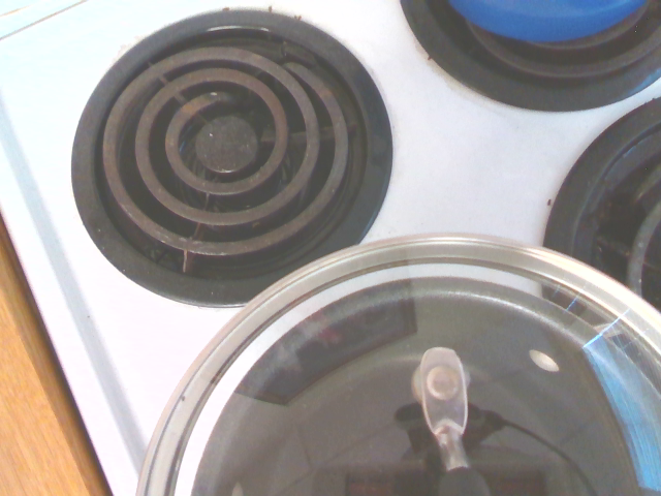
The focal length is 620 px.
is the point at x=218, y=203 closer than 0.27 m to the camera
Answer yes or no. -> no
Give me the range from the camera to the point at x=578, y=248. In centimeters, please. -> 33.6 cm
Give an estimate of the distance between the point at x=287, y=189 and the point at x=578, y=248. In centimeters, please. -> 16.0 cm
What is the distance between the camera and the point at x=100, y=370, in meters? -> 0.333 m
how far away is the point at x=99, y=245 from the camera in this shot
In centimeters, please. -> 34.7 cm
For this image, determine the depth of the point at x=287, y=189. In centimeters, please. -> 34.6 cm
